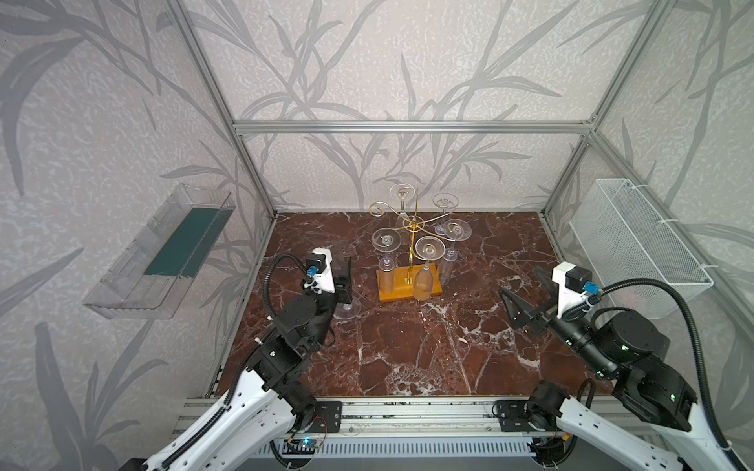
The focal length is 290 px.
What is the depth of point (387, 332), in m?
0.904
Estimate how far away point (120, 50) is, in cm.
59.8
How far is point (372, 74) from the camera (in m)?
0.863
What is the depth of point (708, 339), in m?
0.637
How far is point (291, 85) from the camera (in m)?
0.882
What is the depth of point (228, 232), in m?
0.986
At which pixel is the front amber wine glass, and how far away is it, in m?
(429, 248), 0.689 m
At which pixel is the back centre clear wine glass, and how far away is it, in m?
(403, 192), 0.812 m
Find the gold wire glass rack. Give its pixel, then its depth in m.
(413, 224), 0.760 m
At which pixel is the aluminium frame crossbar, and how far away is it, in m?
(239, 127), 0.953 m
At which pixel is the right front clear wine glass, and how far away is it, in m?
(455, 230), 0.720 m
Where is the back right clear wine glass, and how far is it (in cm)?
(443, 201), 80.1 cm
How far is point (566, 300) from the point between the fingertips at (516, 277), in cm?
11.2
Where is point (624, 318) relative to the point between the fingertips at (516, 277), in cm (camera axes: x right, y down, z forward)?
8.6, 3.5, -16.8
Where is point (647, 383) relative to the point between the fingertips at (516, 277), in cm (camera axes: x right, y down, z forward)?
12.7, 13.2, -15.7
